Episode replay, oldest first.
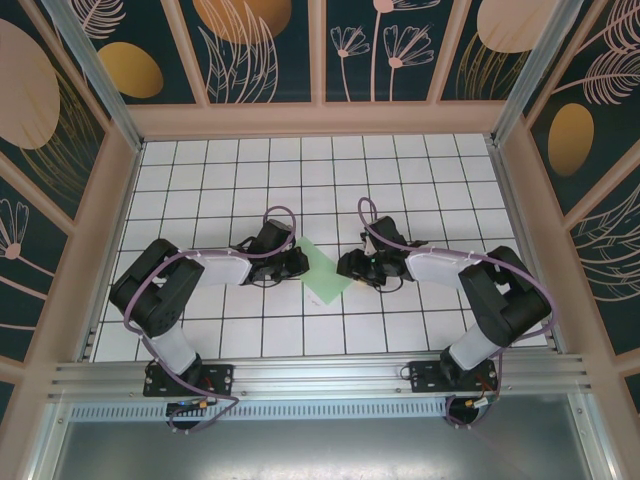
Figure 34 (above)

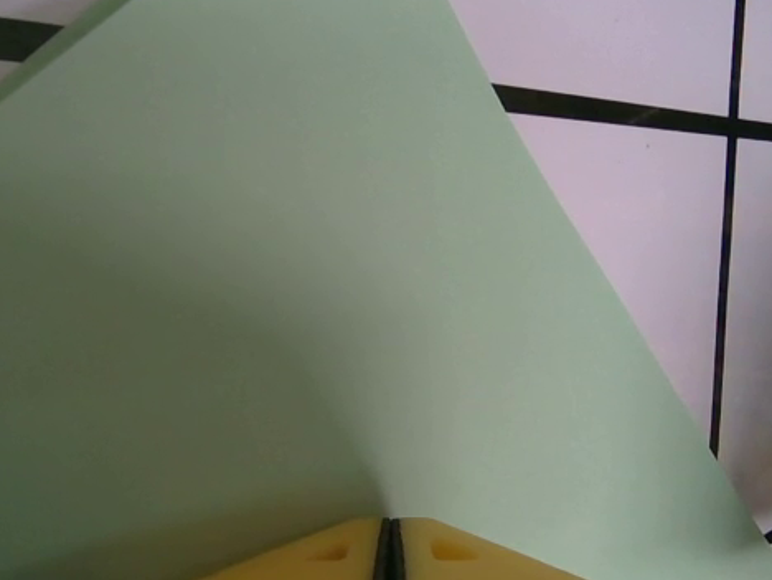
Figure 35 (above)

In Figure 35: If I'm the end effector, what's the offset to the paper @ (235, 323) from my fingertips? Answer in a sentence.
The hand-frame displacement from the fingertips to the paper @ (235, 323) is 2 cm left, 4 cm up and 0 cm back.
